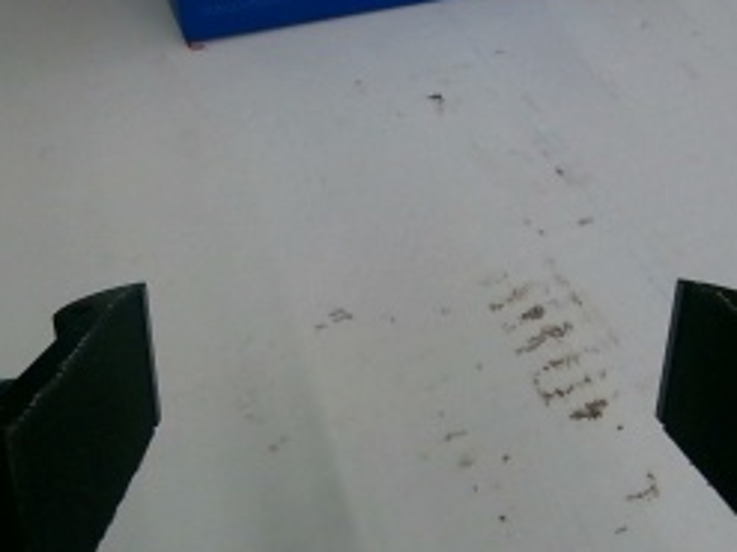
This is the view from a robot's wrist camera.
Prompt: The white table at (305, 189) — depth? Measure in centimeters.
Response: 30.4 centimeters

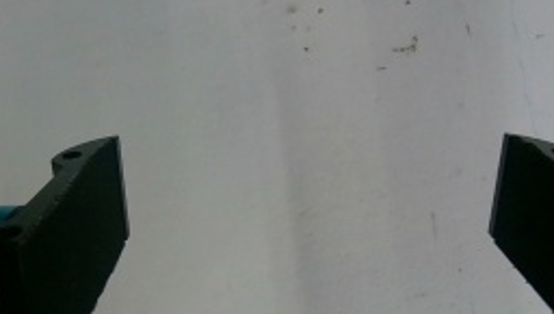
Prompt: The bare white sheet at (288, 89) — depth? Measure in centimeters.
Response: 25.1 centimeters

